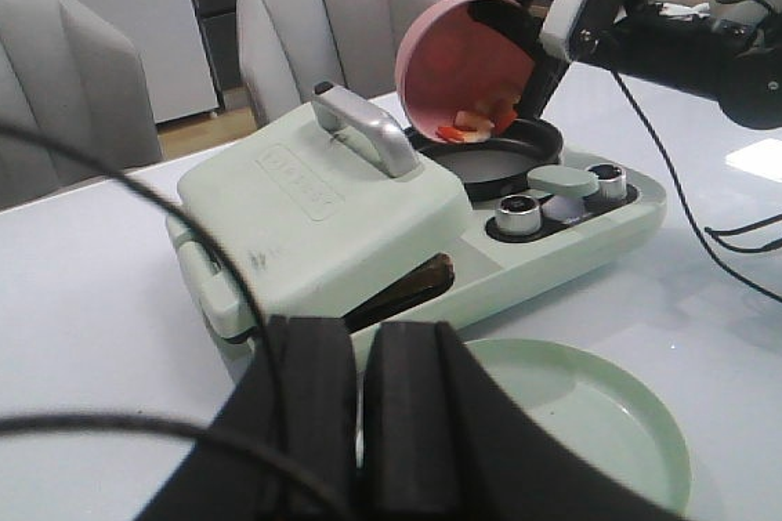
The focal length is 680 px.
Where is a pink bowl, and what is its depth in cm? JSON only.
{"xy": [455, 64], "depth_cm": 60.6}
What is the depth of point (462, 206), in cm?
44.6
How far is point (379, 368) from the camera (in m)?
0.103
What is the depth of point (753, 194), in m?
0.634
